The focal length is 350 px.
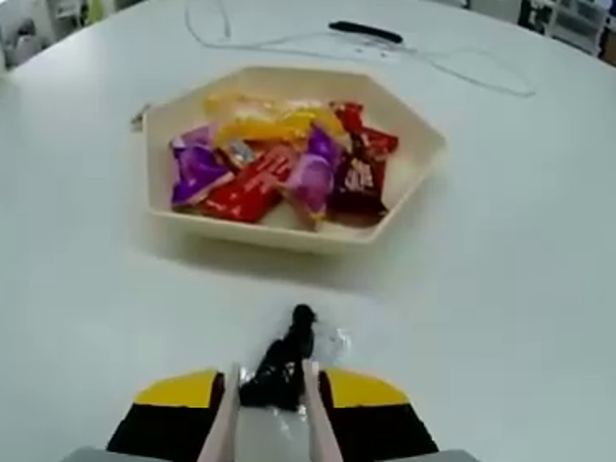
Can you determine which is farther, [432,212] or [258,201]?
[432,212]

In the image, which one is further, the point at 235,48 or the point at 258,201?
the point at 235,48

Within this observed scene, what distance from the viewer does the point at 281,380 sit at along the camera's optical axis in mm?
138

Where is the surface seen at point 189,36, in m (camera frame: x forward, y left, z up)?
(0.468, 0.183, 0.309)

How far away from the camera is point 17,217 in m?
0.204

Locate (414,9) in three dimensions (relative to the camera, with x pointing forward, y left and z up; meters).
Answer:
(0.662, -0.263, 0.506)

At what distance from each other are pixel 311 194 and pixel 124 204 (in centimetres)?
13.2

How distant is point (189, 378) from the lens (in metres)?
0.090

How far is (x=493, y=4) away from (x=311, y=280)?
2.793 m

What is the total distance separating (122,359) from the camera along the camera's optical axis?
14.7cm

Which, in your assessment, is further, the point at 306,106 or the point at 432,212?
the point at 306,106

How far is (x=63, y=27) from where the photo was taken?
2.975 m

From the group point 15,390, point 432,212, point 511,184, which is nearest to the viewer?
point 15,390

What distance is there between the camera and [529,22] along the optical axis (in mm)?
2036

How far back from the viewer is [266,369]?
13.9 centimetres

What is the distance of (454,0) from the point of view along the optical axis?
1.215 meters

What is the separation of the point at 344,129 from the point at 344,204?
79mm

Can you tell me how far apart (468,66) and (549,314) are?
0.380 metres

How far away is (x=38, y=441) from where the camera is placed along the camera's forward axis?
10.9cm

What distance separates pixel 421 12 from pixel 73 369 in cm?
84.8

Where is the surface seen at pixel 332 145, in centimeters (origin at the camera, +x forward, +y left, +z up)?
(21.9, -1.6, 5.5)

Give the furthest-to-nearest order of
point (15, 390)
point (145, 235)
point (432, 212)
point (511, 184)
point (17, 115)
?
point (17, 115)
point (511, 184)
point (432, 212)
point (145, 235)
point (15, 390)

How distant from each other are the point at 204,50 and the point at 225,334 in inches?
16.17
